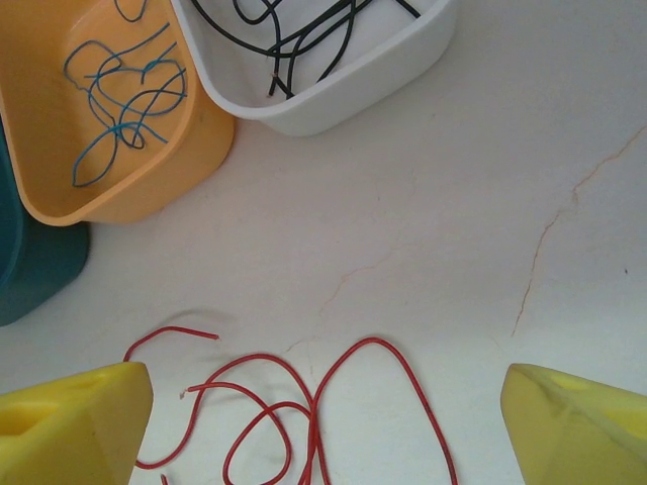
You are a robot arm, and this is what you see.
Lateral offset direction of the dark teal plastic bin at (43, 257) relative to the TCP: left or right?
Left for the dark teal plastic bin at (43, 257).

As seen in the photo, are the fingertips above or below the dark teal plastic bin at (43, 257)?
The fingertips appear below the dark teal plastic bin at (43, 257) in the photo.

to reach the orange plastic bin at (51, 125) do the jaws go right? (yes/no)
no

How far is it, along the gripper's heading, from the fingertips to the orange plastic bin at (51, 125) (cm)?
26.8 centimetres in the pointing direction.

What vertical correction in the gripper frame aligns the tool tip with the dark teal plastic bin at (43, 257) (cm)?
You'd move 7.0 centimetres down.

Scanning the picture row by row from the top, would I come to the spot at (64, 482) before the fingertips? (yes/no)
No.

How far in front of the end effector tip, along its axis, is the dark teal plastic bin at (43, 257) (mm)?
That'd be 187 millimetres.

